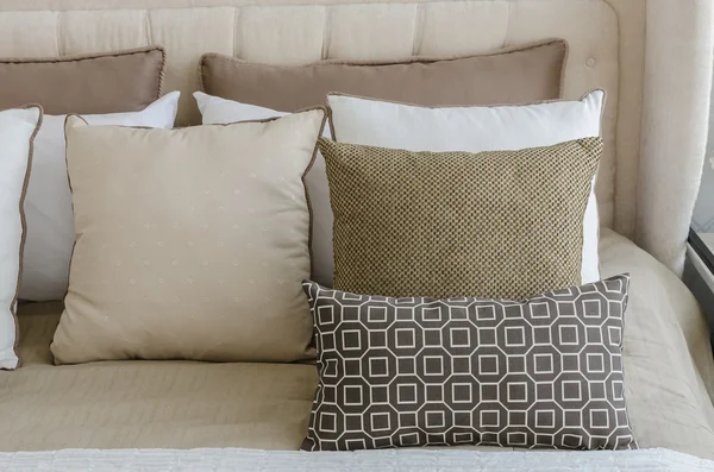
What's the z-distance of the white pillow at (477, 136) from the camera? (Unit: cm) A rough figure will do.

214 cm.

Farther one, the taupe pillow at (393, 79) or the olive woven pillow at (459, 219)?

The taupe pillow.

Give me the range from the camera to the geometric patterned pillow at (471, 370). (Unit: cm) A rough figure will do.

184 cm.

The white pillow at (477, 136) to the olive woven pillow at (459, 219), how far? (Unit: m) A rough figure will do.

0.25 m.

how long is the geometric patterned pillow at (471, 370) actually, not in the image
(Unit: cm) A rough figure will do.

47 cm.

